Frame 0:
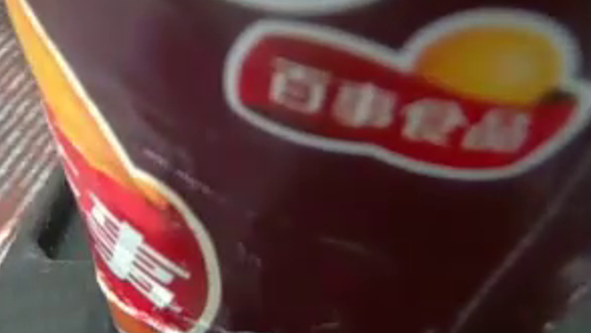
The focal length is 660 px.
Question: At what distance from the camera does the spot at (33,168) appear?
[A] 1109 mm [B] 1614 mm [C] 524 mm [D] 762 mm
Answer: [C] 524 mm

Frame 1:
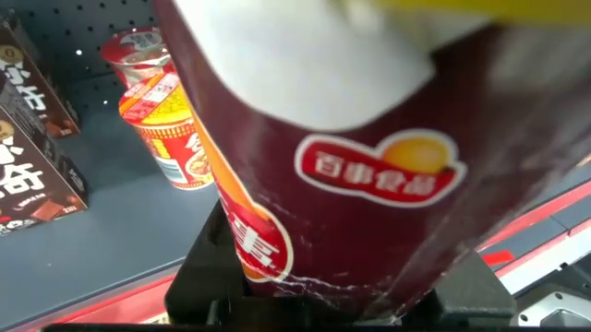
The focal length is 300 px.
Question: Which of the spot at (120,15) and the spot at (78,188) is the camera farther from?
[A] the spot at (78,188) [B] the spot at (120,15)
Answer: [B] the spot at (120,15)

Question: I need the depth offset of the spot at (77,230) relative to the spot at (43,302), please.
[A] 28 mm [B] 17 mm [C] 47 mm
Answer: [C] 47 mm

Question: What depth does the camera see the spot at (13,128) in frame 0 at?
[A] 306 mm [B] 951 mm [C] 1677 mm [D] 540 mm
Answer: [D] 540 mm

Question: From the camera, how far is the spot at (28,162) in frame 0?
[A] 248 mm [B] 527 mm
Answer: [B] 527 mm

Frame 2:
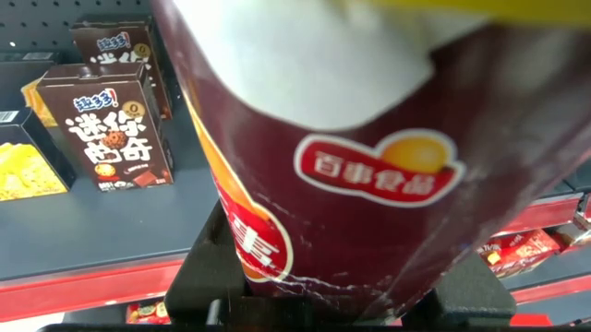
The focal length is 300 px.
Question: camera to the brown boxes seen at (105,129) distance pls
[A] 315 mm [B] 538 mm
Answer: [A] 315 mm

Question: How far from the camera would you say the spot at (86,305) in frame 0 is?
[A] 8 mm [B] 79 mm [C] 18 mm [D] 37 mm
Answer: [B] 79 mm

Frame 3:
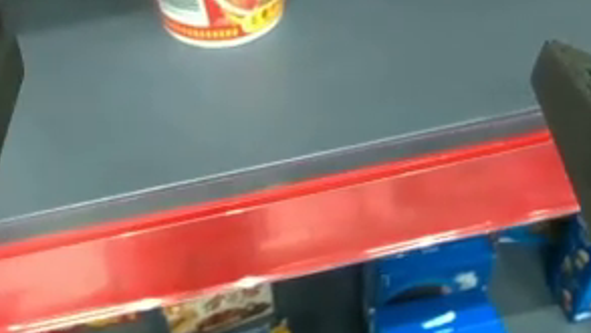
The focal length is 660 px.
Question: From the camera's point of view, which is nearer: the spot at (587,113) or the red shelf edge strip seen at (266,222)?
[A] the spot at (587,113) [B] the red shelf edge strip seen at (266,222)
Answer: [A] the spot at (587,113)

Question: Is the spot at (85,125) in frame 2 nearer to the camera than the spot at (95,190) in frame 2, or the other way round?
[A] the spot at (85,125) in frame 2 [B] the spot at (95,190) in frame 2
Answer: [A] the spot at (85,125) in frame 2

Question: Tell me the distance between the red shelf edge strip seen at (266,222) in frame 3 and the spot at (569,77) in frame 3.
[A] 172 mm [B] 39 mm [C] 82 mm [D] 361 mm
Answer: [A] 172 mm

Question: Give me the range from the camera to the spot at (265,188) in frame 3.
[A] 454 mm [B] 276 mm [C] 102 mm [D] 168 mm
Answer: [B] 276 mm

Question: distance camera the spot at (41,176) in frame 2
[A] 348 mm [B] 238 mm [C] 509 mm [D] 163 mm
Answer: [A] 348 mm

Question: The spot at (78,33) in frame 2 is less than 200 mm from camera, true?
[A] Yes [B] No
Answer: [B] No

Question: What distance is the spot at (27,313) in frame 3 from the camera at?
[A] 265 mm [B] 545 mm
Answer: [A] 265 mm

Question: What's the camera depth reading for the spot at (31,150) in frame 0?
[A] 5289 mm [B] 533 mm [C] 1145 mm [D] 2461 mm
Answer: [B] 533 mm

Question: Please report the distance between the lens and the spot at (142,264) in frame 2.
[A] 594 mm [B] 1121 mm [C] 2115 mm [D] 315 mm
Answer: [D] 315 mm

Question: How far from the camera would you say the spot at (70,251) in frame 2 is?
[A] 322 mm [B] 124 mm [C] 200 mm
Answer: [A] 322 mm

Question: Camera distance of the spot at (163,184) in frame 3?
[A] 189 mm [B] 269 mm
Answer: [B] 269 mm

